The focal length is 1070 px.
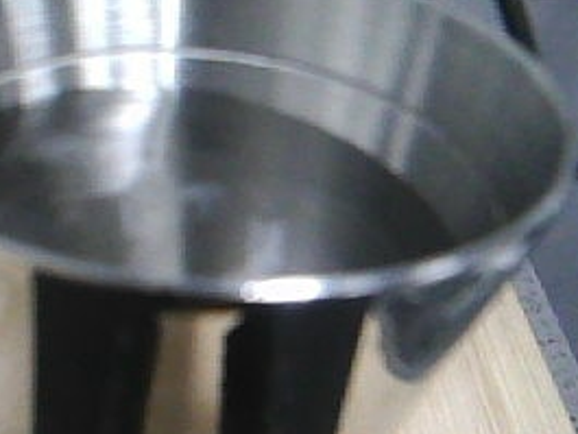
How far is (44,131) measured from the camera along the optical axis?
88 millimetres

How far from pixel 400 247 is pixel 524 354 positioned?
7.37 inches

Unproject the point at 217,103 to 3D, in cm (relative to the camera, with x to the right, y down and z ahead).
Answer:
(-0.6, -1.0, 9.3)

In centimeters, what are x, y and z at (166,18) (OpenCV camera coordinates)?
(-1.0, -1.7, 9.1)

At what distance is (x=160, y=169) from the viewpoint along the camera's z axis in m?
0.092

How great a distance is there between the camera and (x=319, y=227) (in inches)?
3.59

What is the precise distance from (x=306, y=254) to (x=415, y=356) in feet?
0.101

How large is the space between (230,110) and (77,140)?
13mm

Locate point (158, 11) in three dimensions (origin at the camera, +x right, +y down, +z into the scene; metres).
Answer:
(-0.011, -0.017, 0.090)

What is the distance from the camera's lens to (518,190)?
0.077 meters

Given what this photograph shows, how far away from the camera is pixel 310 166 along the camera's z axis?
92 millimetres

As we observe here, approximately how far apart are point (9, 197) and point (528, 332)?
210 millimetres

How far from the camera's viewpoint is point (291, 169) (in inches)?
3.62

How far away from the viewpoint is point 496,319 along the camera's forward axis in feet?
0.913

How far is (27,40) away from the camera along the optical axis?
8.6cm

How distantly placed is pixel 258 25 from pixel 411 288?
1.65 inches

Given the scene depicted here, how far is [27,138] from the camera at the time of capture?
0.087m
